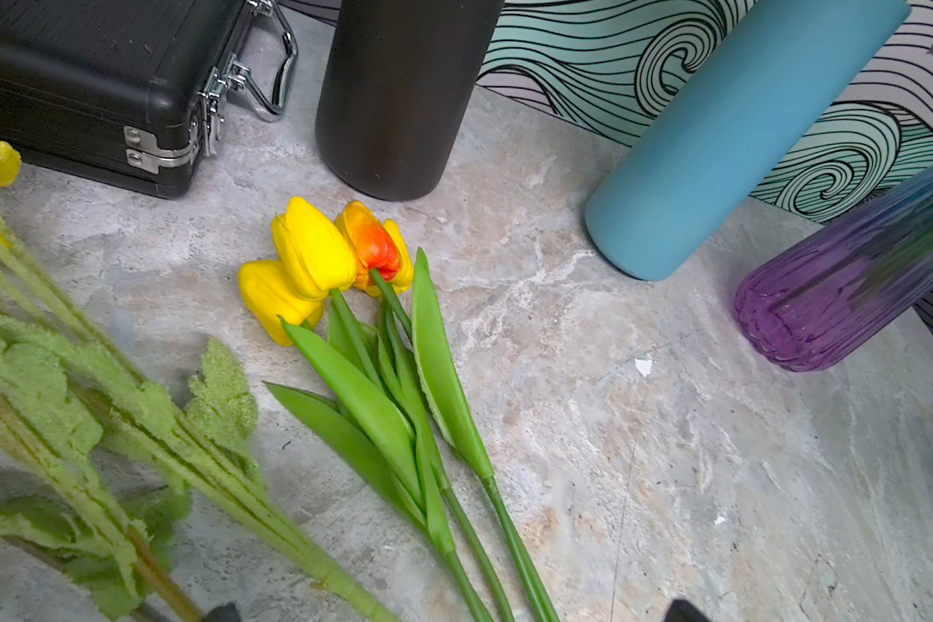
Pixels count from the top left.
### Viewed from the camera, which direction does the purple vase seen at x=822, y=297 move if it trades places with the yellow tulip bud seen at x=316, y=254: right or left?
left

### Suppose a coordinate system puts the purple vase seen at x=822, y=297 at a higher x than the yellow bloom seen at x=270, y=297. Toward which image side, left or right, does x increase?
right

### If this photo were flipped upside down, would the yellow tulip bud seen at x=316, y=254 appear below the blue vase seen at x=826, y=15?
no

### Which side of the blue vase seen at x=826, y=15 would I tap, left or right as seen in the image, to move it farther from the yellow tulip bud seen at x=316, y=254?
left

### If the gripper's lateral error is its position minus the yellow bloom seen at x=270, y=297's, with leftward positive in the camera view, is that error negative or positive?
negative

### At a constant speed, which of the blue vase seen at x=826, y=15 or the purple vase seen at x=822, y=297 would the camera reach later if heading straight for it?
the purple vase

